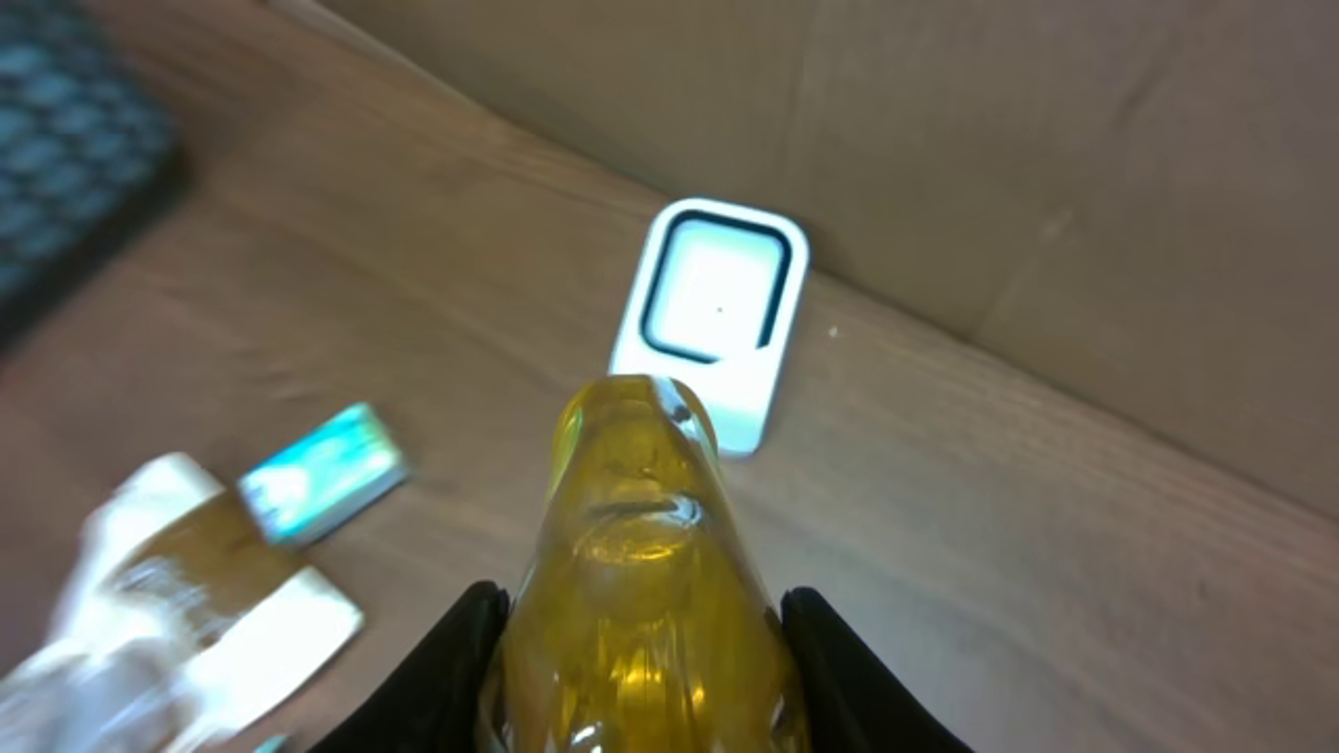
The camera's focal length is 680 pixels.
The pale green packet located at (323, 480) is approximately 5.2 cm in width.
